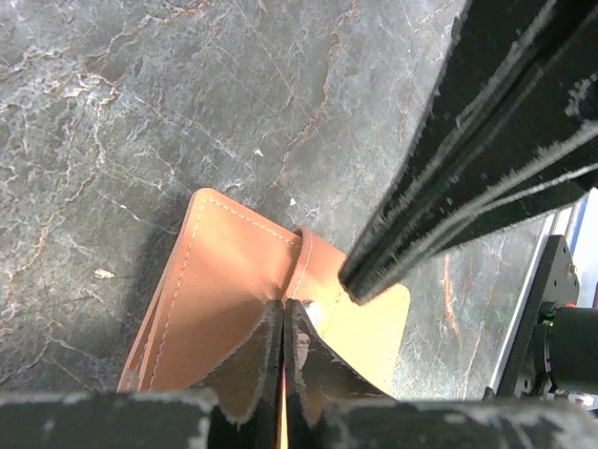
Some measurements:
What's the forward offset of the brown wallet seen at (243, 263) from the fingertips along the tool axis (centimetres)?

0.9 cm

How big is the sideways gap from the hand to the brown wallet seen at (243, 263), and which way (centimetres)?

1.2 cm to the left

